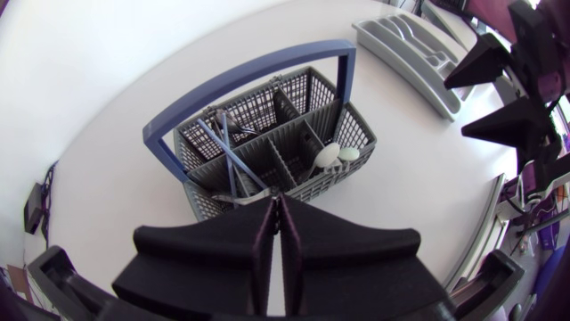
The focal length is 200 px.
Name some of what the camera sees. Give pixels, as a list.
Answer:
- basket wall (329, 178)

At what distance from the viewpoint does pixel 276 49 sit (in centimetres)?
48.6

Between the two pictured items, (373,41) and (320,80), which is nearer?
(320,80)

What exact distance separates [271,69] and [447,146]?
0.414 meters

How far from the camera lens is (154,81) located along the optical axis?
1.598ft

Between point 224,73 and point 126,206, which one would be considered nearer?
point 224,73

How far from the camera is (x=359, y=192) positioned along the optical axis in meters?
0.304

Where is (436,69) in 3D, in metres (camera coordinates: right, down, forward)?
(0.404, -0.190, 0.364)

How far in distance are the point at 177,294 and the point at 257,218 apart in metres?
0.041

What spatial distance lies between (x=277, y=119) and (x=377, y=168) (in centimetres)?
19.1

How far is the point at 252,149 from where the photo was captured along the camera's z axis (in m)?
0.233

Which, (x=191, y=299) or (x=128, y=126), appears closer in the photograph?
(x=191, y=299)

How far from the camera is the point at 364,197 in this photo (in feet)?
0.979

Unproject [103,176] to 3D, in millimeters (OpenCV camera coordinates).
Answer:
(-427, 78, 359)

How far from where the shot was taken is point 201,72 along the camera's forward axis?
1.553 ft

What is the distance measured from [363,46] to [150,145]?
550 millimetres

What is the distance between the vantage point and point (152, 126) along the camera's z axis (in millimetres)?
138

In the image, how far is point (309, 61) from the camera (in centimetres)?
15.6
